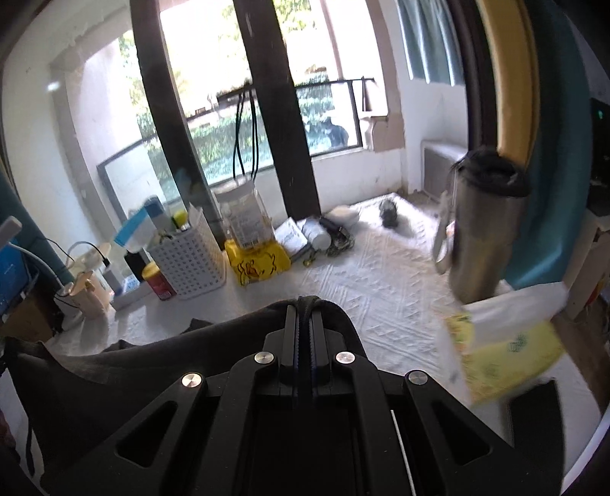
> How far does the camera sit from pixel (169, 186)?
173.5 cm
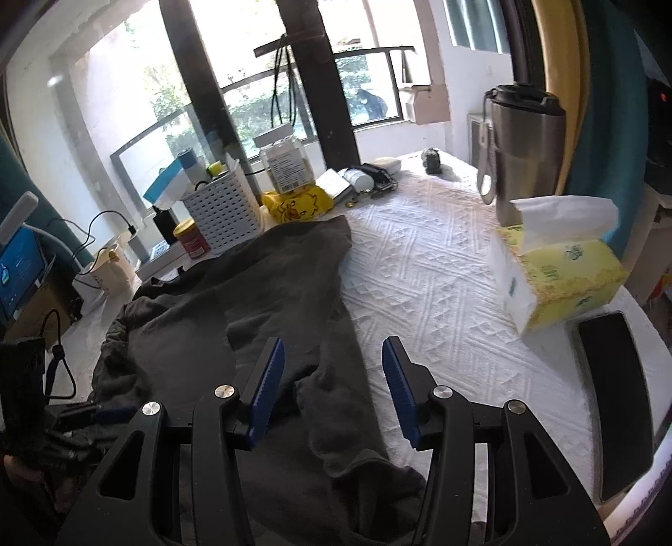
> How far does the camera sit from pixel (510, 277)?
17.6 cm
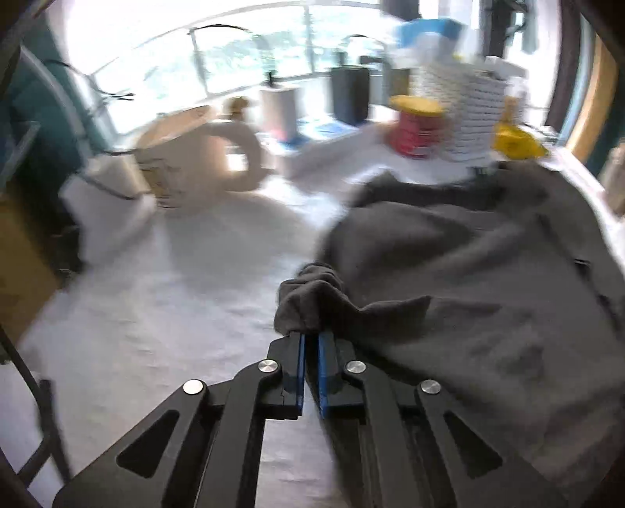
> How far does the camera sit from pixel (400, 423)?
5.0 cm
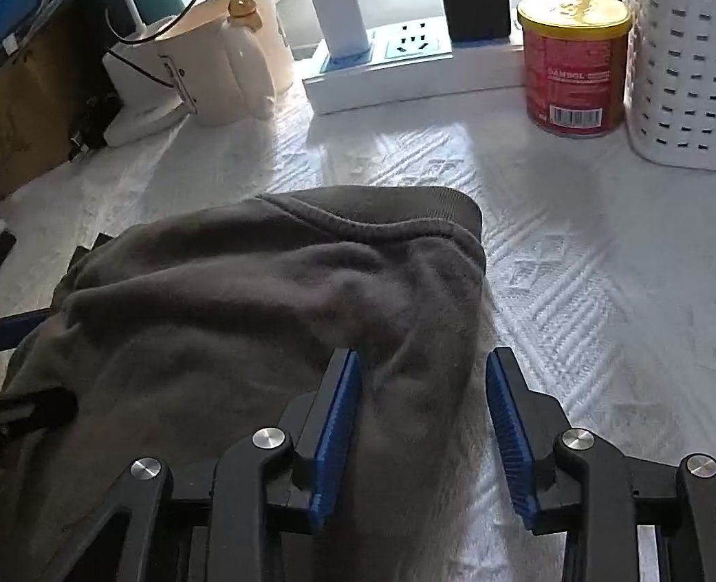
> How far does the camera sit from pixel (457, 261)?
13.3 cm
